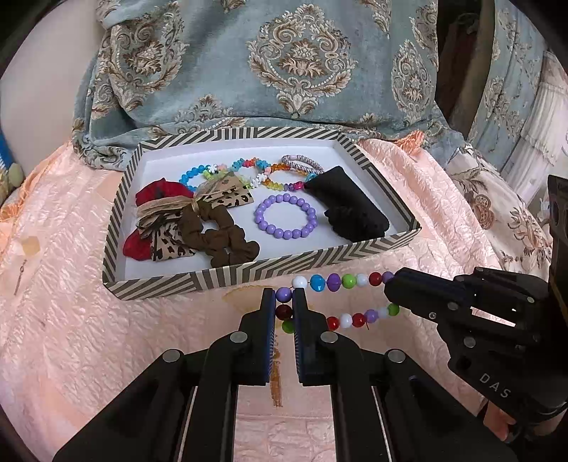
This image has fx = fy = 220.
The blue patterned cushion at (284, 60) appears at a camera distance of 30.9 centimeters.
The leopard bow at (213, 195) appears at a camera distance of 20.8 centimeters.
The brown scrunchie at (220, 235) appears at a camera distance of 18.6 centimeters.
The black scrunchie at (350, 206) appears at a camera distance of 22.6 centimeters.
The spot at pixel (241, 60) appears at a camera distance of 29.4 centimeters.
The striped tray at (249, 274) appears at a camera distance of 17.2 centimeters.
